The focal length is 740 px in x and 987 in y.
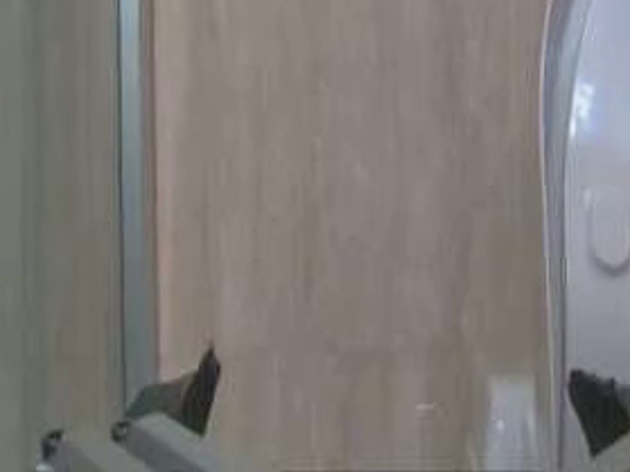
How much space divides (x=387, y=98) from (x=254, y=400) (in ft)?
0.977

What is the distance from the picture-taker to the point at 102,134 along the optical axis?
0.778m

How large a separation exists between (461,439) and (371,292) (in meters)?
0.159

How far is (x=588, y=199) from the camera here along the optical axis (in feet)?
1.657

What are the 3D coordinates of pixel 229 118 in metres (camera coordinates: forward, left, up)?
(0.854, 0.101, 0.103)

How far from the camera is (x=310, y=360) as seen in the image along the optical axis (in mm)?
841

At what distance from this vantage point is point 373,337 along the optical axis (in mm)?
839

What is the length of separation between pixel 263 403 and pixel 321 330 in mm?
88

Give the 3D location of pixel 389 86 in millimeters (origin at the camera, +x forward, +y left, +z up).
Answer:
(849, -85, 131)

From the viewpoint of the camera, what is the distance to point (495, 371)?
2.736 feet

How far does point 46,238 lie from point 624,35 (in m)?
0.492

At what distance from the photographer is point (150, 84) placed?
0.847 metres

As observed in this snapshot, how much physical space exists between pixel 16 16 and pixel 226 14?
0.299 m

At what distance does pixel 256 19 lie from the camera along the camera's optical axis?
2.811 feet

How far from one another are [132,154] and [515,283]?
17.34 inches

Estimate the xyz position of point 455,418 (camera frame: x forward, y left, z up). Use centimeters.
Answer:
(83.4, -15.6, -15.3)

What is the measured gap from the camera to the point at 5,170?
576 mm

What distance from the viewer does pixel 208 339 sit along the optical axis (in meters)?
0.845
